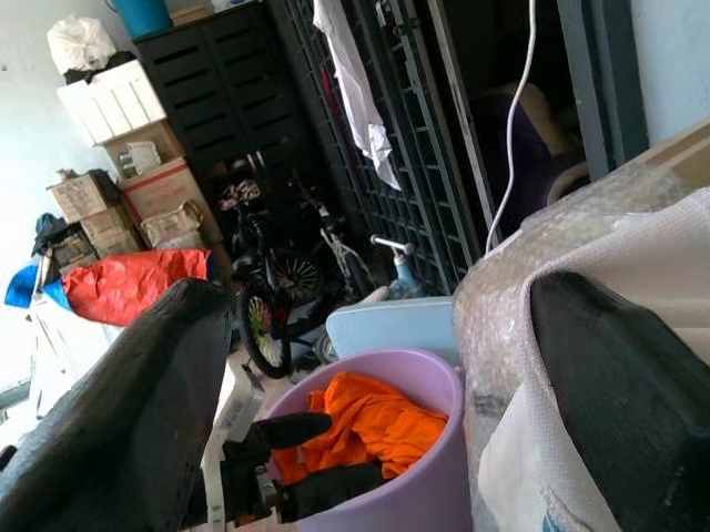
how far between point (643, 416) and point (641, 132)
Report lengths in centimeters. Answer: It comes to 85 centimeters.
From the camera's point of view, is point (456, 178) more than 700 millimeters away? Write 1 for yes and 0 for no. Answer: 1
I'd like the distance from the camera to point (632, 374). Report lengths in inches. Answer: About 3 inches from the camera.
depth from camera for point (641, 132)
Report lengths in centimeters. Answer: Roughly 76 centimeters.
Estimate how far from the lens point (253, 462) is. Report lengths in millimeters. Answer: It's about 314 millimeters away.
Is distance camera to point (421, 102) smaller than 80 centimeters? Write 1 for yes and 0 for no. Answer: 0
